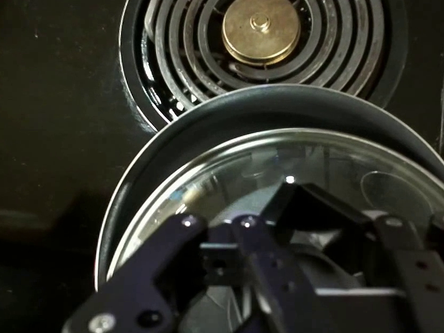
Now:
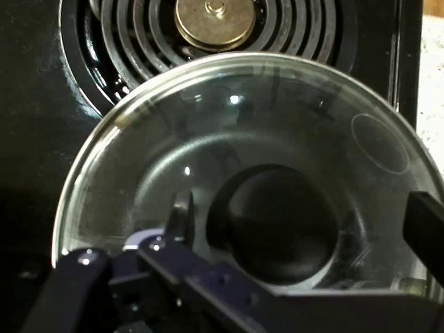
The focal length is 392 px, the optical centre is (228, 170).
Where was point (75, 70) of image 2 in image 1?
[133, 90]
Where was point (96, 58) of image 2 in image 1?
[151, 78]
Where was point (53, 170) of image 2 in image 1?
[116, 182]
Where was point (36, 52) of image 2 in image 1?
[100, 77]
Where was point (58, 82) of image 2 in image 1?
[119, 103]
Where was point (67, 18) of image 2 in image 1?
[126, 44]
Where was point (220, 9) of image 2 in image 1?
[264, 24]
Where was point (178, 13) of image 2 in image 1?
[225, 31]
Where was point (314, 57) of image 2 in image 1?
[360, 67]
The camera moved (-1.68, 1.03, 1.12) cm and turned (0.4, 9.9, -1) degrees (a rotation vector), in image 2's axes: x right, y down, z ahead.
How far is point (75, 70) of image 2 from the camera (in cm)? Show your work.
In image 1: (133, 90)
Lens distortion: small
Corrected for the turn = (133, 90) rotated by (-0.4, -9.9, 1) degrees = (59, 86)
Parallax in x = 59 − 75 = -16 px
Pixels from centre = 59 − 228 = -169 px
Depth = (focal length × move right − pixels from centre × move ahead) ÷ parallax = (392 × (-1.68) − (-169) × 1.12) ÷ (-16) = (-658.56 − (-189.28)) ÷ (-16) = -469.28 ÷ (-16) = 29.3 cm
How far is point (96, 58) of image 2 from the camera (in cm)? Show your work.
In image 1: (151, 78)
Lens distortion: small
Corrected for the turn = (151, 78) rotated by (-0.4, -9.9, 1) degrees = (79, 74)
Parallax in x = 79 − 96 = -17 px
Pixels from centre = 79 − 228 = -149 px
Depth = (focal length × move right − pixels from centre × move ahead) ÷ parallax = (392 × (-1.68) − (-149) × 1.12) ÷ (-17) = (-658.56 − (-166.88)) ÷ (-17) = -491.68 ÷ (-17) = 28.9 cm
